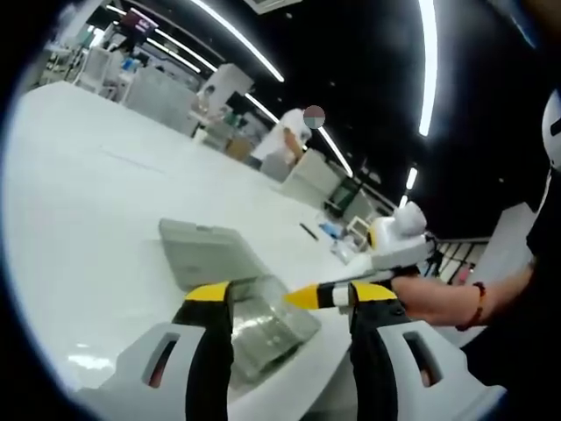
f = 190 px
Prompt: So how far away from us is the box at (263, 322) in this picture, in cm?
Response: 23.6 cm.

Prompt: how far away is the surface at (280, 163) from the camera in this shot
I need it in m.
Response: 1.648 m.

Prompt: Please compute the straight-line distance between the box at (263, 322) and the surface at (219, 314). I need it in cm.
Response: 21.0 cm.

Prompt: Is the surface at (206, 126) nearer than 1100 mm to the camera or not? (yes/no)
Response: No.

